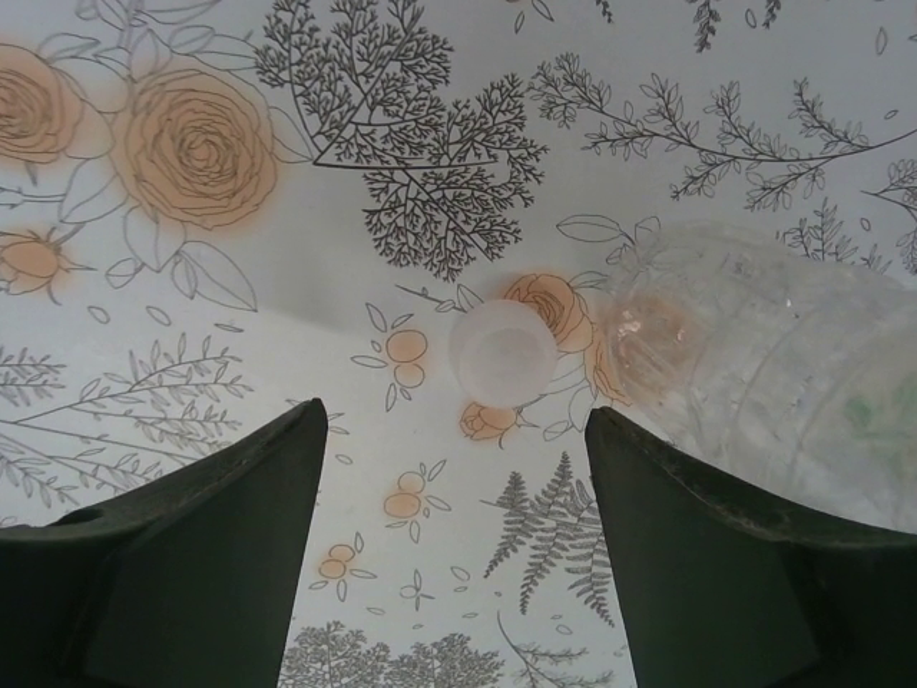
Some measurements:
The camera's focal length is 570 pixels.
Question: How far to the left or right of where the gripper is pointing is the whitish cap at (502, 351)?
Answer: Right by 0.015 m

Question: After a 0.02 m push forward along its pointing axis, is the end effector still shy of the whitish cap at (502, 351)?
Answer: Yes

